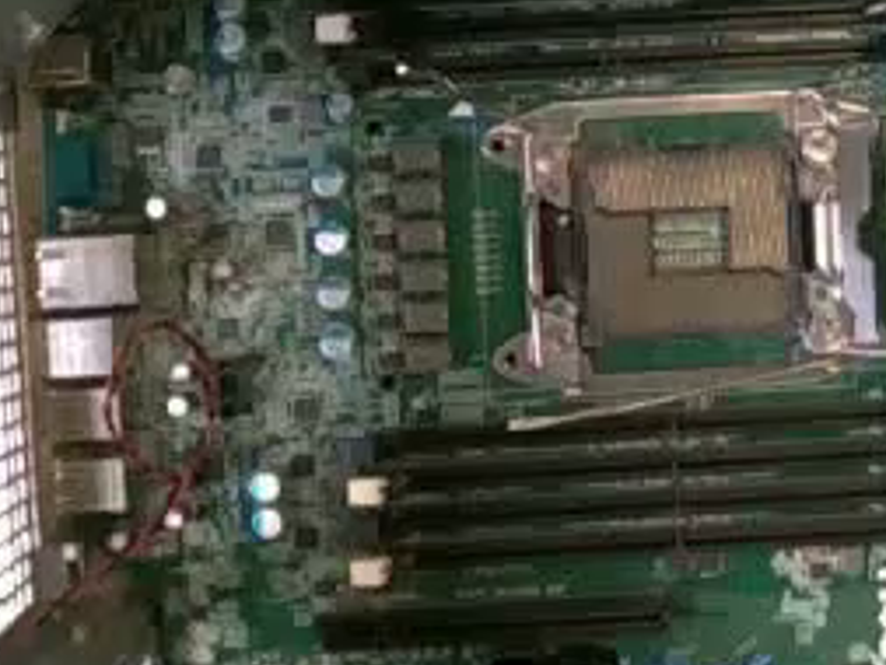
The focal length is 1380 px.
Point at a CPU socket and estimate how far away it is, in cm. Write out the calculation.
Position in the image: (695, 225)
Edge pixels: (528, 247), (856, 231)
Span in the image = sqrt((856 - 528)^2 + (247 - 231)^2) = 328 px
Actual span: about 8.4 cm
Distance = focal length * actual span / span in the image = 1380 * 8.4 / 328 = 35.3 cm
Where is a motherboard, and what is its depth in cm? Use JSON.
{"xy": [625, 271], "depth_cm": 35.7}
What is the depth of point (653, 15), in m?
0.356
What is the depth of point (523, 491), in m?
0.357
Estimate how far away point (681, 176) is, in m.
0.357
